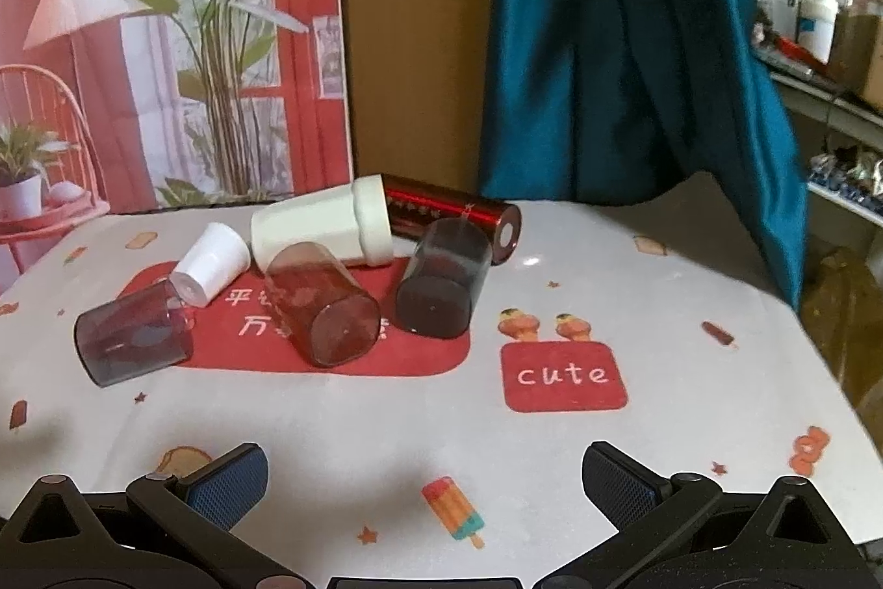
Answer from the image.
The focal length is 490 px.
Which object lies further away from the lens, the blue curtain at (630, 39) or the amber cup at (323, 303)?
The blue curtain
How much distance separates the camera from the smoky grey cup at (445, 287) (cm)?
Roughly 36.7 centimetres
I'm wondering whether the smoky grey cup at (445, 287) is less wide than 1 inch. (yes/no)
No
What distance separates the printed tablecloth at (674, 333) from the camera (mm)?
Roughly 392 millimetres
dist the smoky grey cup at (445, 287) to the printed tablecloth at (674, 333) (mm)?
Roughly 212 millimetres
